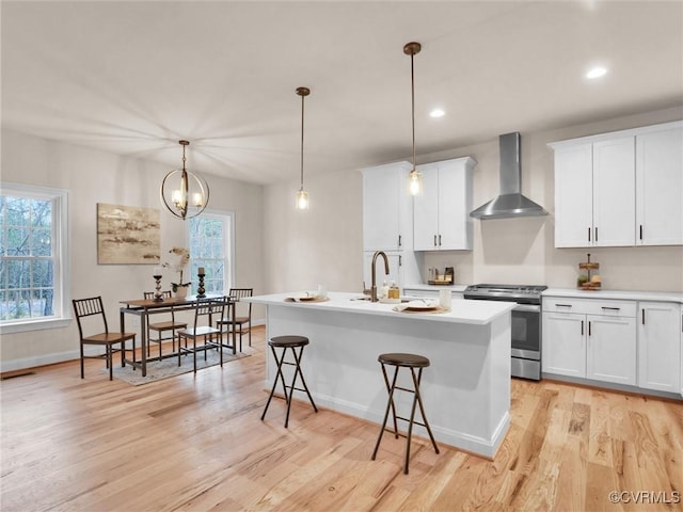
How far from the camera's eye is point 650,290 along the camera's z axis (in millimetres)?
3908

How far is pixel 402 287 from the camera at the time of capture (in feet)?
16.1

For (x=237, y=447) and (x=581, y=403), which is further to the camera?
(x=581, y=403)

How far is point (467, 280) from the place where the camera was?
5008mm

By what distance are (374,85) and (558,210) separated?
2.45 m

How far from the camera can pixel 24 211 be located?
4.62m

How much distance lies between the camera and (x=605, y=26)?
8.11 ft

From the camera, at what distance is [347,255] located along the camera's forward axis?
6312mm

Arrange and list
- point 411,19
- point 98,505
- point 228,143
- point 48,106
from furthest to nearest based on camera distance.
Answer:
point 228,143, point 48,106, point 411,19, point 98,505

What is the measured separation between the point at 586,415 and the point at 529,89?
111 inches

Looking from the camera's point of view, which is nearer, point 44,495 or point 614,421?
point 44,495

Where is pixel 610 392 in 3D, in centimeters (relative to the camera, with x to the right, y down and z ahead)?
(260, 131, 364)

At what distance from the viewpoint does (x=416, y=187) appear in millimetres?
2857

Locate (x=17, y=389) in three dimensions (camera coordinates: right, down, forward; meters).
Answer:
(-3.23, 1.33, 3.77)

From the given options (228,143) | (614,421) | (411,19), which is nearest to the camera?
(411,19)

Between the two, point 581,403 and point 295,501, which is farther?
point 581,403

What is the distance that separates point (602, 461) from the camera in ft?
7.87

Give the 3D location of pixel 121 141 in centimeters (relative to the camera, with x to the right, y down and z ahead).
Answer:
(-276, -143, 473)

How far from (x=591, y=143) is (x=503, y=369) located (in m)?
2.69

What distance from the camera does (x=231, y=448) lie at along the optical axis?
2.58m

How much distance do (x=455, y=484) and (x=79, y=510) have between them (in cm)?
202

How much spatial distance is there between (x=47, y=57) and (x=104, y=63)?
37cm

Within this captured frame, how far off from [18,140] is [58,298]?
76.8 inches
